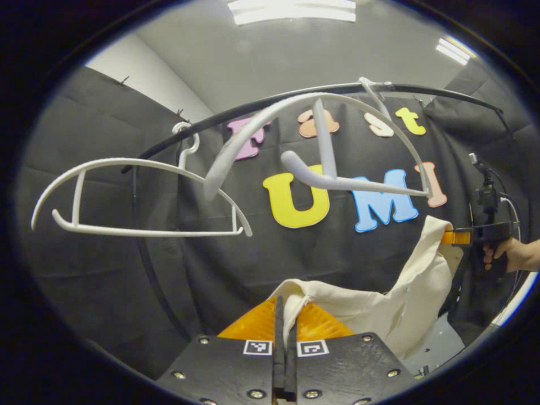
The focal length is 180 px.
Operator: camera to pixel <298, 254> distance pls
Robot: 79.2 centimetres.
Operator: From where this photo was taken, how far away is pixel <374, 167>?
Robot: 85.2 centimetres.
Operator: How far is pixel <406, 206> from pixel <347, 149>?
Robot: 49.2 centimetres.
